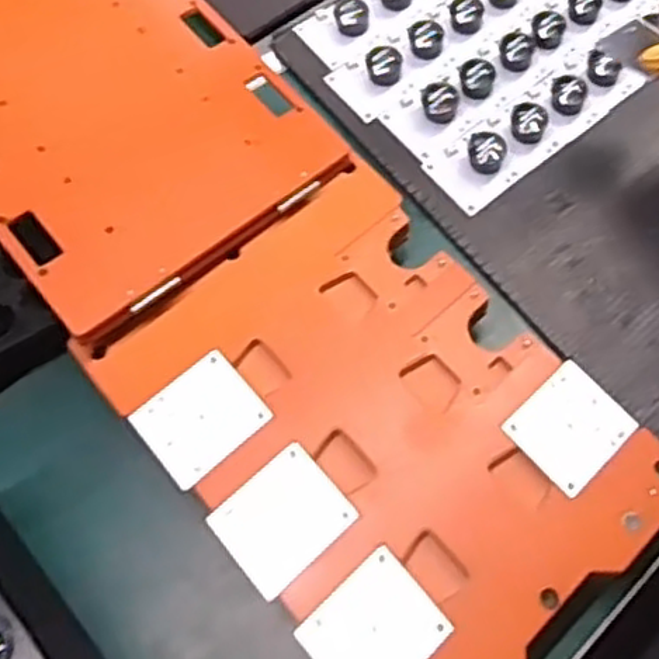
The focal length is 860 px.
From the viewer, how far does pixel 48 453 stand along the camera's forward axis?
1.523 ft

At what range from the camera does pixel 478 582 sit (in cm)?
38.6

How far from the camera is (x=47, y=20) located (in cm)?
48.4

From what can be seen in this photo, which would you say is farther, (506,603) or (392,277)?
(392,277)

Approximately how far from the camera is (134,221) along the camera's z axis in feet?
1.45

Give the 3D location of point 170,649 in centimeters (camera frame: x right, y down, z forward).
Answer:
(-6.4, 13.4, 42.3)

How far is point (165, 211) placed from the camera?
17.49 inches

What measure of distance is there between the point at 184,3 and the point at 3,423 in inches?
9.42

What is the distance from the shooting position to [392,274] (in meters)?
0.44

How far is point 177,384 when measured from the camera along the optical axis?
43.0 cm

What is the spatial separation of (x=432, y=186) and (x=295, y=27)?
0.15m

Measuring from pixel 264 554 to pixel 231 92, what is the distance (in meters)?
0.23

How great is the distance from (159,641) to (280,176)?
0.710ft

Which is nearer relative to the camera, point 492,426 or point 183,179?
point 492,426

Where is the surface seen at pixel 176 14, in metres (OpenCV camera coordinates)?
(-0.088, -0.179, 0.489)

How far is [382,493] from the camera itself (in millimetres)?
404

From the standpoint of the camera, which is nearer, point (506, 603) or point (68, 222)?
point (506, 603)

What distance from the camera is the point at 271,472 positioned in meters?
0.41

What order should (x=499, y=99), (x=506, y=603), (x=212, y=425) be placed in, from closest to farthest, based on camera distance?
(x=506, y=603), (x=212, y=425), (x=499, y=99)

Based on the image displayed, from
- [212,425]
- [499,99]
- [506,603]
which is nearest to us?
[506,603]

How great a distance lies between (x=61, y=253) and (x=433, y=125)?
0.21 metres

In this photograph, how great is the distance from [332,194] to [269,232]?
1.49 inches

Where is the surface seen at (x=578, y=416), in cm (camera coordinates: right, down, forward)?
(11.6, 4.1, 40.3)
